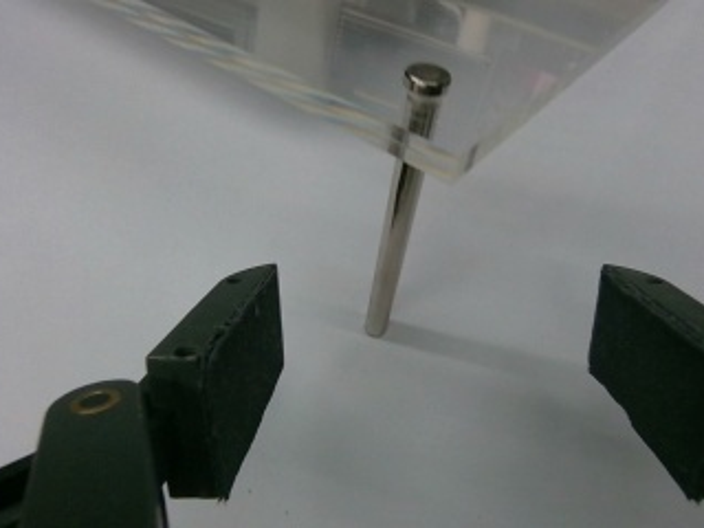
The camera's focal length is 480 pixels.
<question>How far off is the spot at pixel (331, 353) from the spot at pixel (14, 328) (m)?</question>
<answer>My estimate is 0.091 meters.</answer>
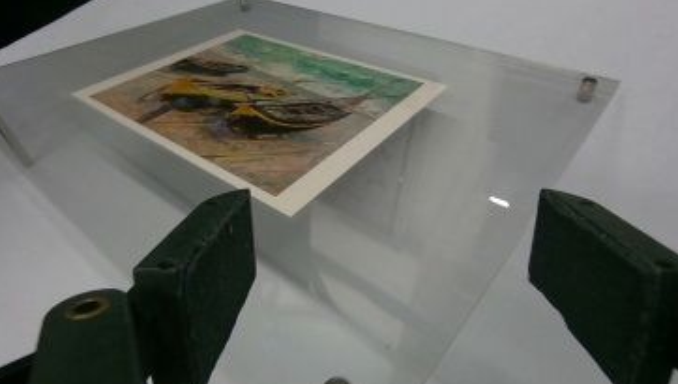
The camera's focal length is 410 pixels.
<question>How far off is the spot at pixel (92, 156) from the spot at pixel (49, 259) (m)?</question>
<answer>My estimate is 0.083 meters.</answer>
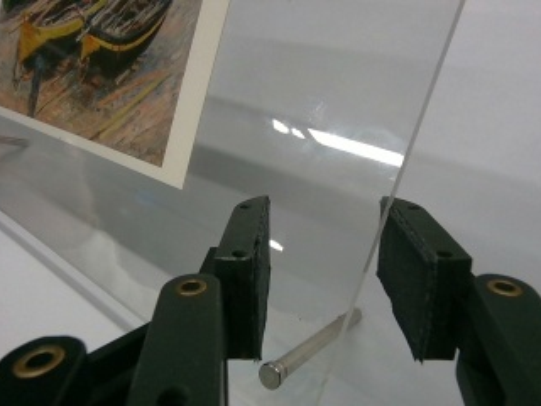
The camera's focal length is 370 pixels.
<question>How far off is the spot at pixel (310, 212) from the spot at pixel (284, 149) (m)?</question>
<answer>My estimate is 0.057 meters.</answer>
